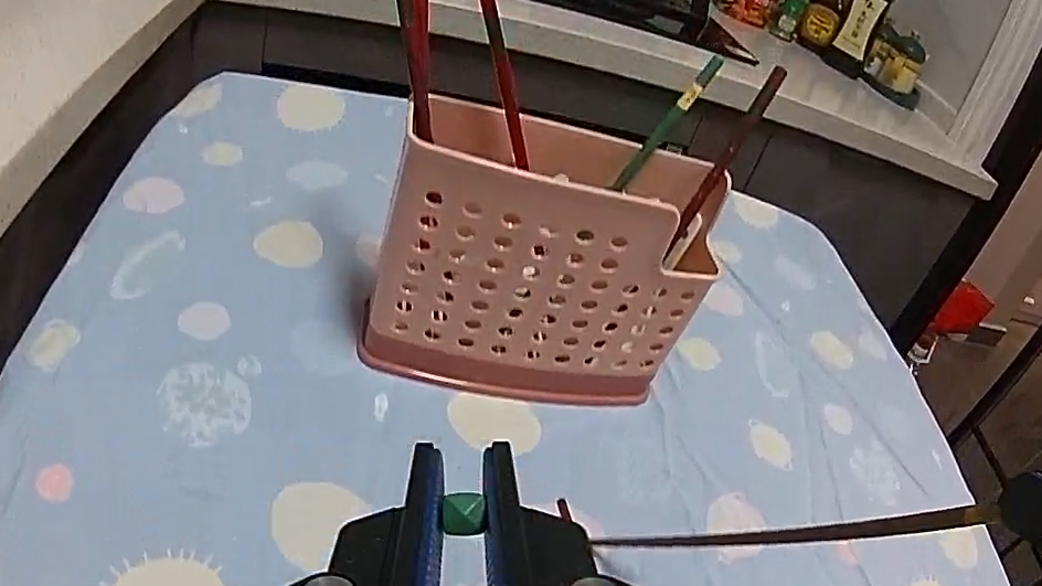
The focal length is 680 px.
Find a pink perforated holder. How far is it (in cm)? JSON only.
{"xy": [512, 283], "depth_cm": 34.7}
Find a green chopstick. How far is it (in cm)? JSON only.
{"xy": [671, 118], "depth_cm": 35.5}
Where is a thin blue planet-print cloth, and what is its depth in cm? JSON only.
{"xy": [181, 437], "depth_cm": 31.3}
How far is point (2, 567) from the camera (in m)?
0.231
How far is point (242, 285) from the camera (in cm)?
40.3
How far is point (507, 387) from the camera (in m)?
0.394
